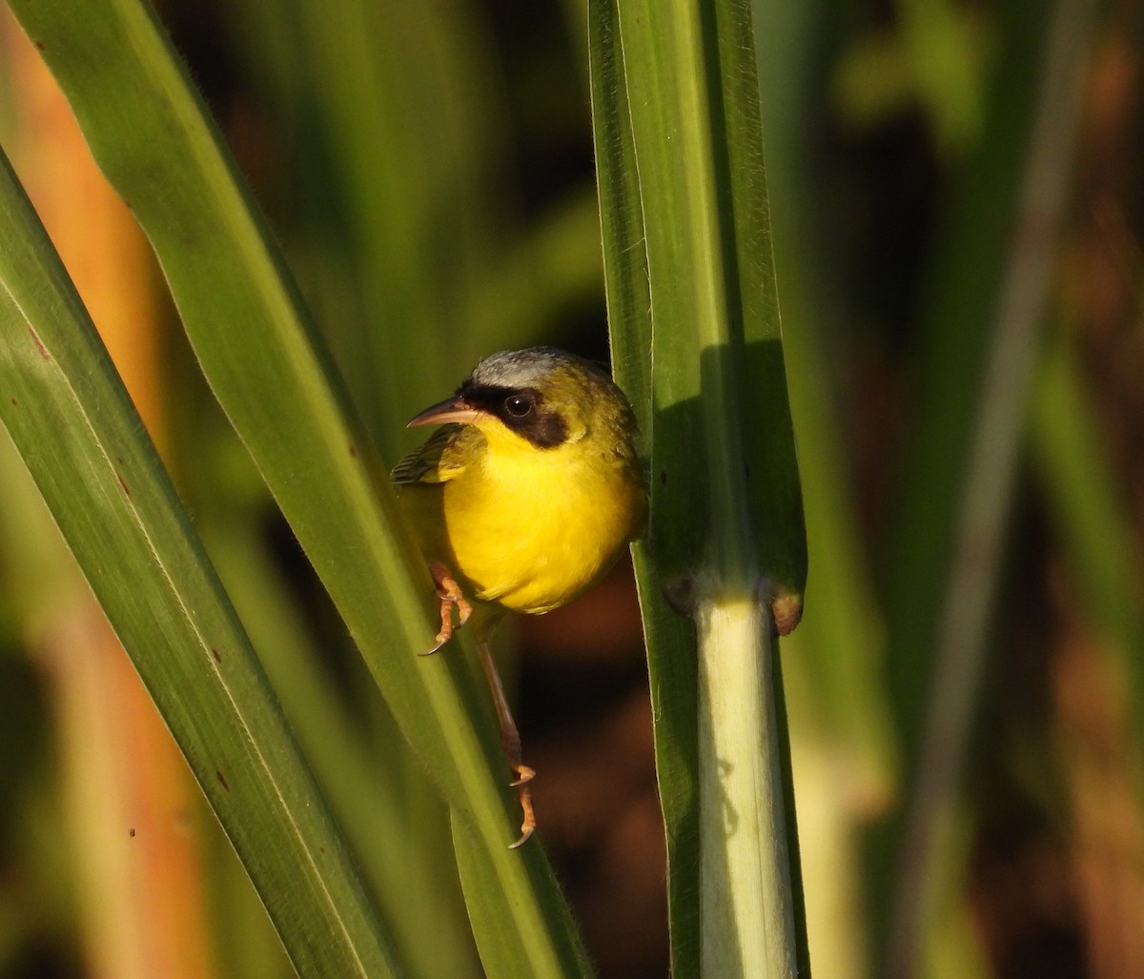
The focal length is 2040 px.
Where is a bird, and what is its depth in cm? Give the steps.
Location: (521, 501)
Endpoints: (511, 847), (545, 347)
Apparent size = √((545 - 511)² + (847 - 347)²) = 501 px
True size ≈ 9.0 cm
Depth = focal length × true size / apparent size = 2040 × 9.0 / 501 = 36.6 cm
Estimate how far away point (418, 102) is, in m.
0.362
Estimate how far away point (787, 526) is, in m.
0.276
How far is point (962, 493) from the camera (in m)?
0.342
